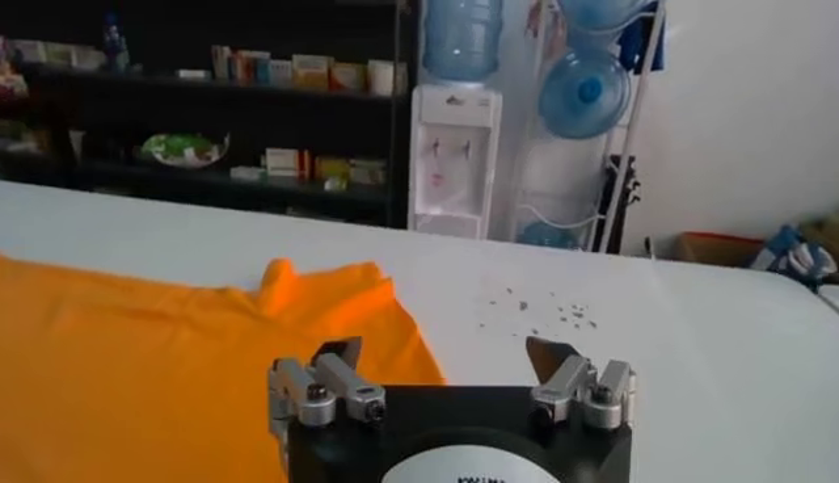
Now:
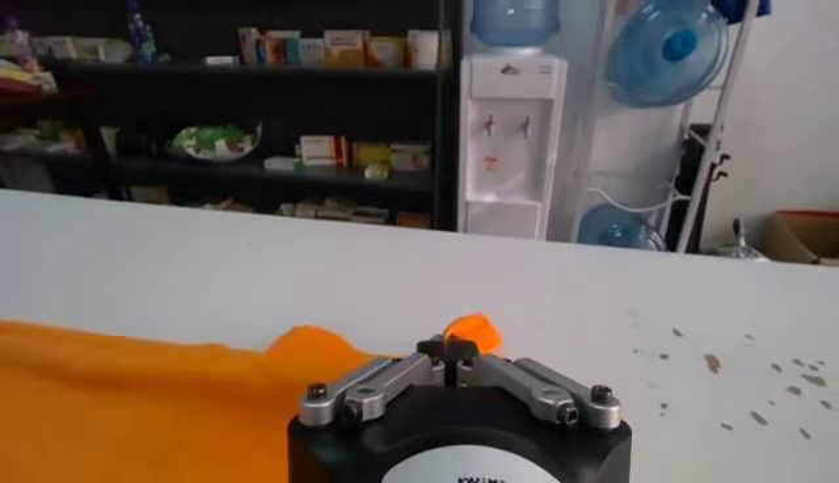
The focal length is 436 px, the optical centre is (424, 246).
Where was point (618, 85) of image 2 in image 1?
[544, 119]
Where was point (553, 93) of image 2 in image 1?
[491, 123]
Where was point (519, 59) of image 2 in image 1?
[463, 92]
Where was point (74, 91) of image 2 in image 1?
[44, 95]
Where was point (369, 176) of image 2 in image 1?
[328, 187]
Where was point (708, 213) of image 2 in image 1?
[625, 232]
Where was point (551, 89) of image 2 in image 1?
[489, 119]
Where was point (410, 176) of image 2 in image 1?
[367, 189]
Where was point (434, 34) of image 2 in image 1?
[390, 65]
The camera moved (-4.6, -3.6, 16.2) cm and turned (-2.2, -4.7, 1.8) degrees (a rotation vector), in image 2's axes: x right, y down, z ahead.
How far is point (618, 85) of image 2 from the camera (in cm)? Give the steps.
Same point in image 1: (544, 119)
Lens distortion: small
Without the rotation = (544, 119) rotated by (2.2, 4.7, -1.8) degrees = (581, 93)
Parallax in x = 581 - 618 = -37 px
Pixels from centre = 581 - 424 = 157 px
Depth = (focal length × move right - pixels from centre × move ahead) / parallax = (436 × (-4.6) - 157 × 16.2) / (-37) = (-2005.6 - 2543.4) / (-37) = -4549 / (-37) = 122.9 cm
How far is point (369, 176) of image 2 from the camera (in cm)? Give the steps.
Same point in image 1: (328, 187)
Lens distortion: small
Without the rotation = (328, 187) rotated by (2.2, 4.7, -1.8) degrees = (362, 173)
Parallax in x = 362 - 369 = -7 px, too small to triangulate
Depth ≈ 156.2 cm
